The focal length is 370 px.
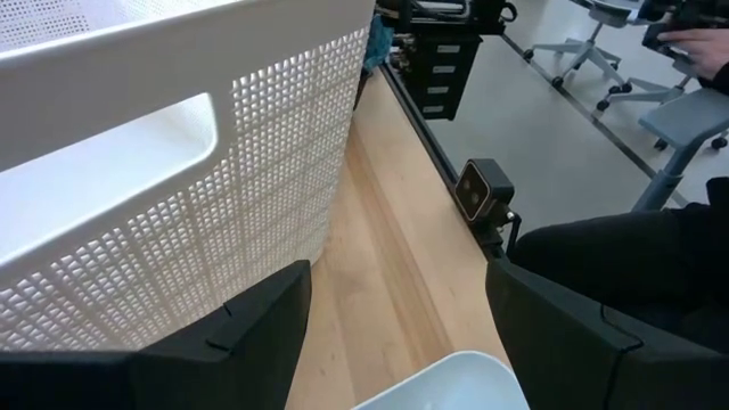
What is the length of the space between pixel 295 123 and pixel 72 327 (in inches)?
3.83

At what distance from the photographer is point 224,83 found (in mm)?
105

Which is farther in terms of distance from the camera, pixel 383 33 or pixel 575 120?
pixel 575 120

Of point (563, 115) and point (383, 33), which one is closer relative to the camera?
point (383, 33)

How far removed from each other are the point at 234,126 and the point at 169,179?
0.99 inches

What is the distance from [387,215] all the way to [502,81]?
7.562ft

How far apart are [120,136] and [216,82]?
1.048 ft

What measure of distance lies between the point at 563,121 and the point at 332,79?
2296 mm

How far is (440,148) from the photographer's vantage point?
0.433 m

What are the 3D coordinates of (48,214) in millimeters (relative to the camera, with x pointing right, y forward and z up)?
(-240, 274, -5)

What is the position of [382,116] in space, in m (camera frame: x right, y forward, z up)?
(0.018, 0.463, 0.115)

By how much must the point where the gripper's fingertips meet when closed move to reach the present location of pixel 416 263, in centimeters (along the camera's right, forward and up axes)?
(3.1, 20.6, -2.8)

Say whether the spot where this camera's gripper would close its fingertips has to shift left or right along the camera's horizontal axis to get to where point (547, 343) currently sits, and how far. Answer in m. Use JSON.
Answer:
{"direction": "right", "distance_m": 0.028}

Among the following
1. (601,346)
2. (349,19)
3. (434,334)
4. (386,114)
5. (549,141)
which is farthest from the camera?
(549,141)

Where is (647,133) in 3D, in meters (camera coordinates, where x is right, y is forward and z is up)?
(1.610, 2.098, 0.429)

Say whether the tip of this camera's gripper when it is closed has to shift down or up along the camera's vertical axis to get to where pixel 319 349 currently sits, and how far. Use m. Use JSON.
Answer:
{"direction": "down", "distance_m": 0.079}

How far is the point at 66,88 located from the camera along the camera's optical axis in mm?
74

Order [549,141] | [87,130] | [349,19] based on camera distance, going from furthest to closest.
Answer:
[549,141] → [349,19] → [87,130]

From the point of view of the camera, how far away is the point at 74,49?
0.072m

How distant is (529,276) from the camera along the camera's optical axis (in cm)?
9.1

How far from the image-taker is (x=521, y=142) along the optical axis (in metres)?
1.885

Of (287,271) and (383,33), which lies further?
(383,33)

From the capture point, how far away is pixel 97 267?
104 millimetres

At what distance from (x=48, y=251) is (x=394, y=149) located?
1.169 feet

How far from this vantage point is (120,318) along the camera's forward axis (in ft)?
0.409

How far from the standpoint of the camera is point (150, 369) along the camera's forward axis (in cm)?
4.0

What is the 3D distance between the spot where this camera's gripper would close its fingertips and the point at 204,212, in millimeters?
72
